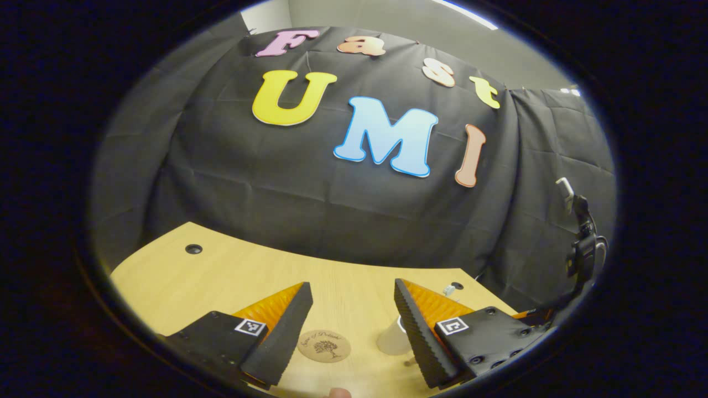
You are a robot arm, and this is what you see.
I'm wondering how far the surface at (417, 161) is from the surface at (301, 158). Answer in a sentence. The direct distance between the surface at (301, 158) and the surface at (417, 161) works out to 0.504 metres.
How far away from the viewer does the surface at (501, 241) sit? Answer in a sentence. Relative to the camera, the surface at (501, 241) sits at a depth of 0.760 metres.
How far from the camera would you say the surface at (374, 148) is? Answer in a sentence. From the lens, the surface at (374, 148) is about 0.708 metres away.
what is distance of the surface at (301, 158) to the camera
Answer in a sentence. The distance from the camera to the surface at (301, 158) is 0.686 metres.
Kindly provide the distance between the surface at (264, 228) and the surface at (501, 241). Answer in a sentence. The surface at (264, 228) and the surface at (501, 241) are 1.294 metres apart.
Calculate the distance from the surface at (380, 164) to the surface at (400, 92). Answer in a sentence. The actual distance between the surface at (380, 164) and the surface at (400, 92) is close to 0.444 metres.
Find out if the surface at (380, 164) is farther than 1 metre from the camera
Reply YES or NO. NO
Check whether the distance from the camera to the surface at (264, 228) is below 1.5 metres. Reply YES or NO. YES
